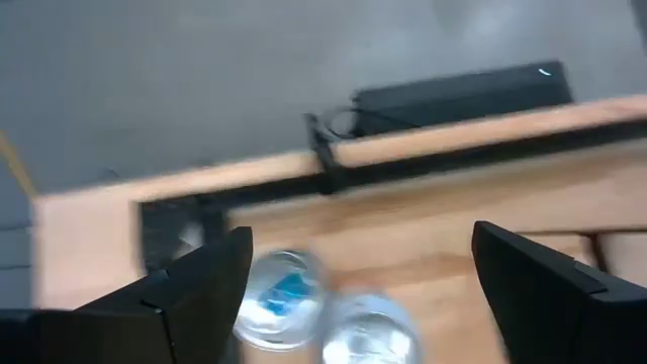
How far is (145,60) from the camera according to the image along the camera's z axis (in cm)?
116.7

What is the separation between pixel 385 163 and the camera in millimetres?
302

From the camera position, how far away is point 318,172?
31.5 centimetres

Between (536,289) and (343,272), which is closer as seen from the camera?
(536,289)

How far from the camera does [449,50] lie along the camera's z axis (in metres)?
1.170

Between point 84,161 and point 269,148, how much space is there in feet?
2.101

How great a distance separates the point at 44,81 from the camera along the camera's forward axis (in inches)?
45.74

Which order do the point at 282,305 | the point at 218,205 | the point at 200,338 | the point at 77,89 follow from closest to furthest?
the point at 200,338 → the point at 282,305 → the point at 218,205 → the point at 77,89

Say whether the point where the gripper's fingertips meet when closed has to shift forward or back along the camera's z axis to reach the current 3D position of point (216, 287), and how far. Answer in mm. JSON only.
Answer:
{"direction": "back", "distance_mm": 29}

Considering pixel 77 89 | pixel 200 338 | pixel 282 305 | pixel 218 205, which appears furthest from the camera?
pixel 77 89

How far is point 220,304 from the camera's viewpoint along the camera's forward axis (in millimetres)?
83

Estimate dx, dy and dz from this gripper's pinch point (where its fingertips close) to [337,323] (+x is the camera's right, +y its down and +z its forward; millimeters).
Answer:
(-4, 57, 70)

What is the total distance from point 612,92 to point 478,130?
3.973 feet

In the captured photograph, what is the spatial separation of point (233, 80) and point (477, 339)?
109.7cm

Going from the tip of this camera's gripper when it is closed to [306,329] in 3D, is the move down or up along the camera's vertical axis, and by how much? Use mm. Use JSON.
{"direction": "down", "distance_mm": 55}

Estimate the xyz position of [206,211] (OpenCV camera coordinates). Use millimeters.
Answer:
(-107, 25, 296)

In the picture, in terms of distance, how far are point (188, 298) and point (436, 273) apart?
0.896ft

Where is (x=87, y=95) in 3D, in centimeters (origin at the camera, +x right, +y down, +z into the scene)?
(-84.4, -31.6, 114.9)

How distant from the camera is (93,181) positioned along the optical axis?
1104 mm

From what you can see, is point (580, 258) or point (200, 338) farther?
point (580, 258)

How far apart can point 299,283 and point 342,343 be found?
0.042 m

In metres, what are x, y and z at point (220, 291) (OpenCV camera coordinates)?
(-0.026, 0.027, 0.083)

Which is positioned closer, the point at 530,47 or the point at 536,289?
the point at 536,289

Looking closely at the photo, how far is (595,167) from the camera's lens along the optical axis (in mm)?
310

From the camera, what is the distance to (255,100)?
1136 millimetres

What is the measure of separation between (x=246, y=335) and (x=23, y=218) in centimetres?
136.2

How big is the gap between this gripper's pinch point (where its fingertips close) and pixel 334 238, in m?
0.202
